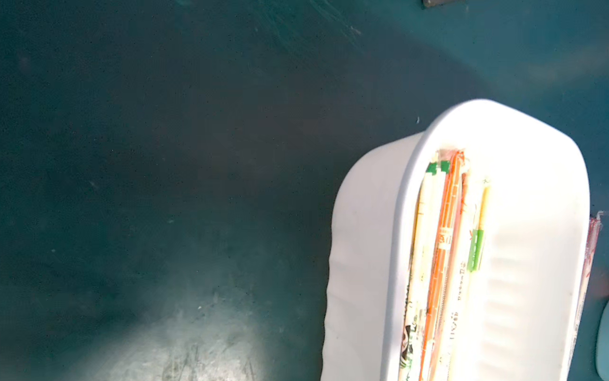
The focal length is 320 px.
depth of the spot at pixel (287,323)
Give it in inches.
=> 6.0 inches
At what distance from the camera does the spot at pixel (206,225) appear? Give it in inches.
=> 5.3 inches
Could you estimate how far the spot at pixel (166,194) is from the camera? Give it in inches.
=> 5.1 inches
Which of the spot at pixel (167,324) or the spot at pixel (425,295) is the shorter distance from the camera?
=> the spot at pixel (167,324)
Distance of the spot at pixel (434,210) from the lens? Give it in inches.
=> 6.6 inches
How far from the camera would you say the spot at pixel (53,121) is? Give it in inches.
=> 4.5 inches
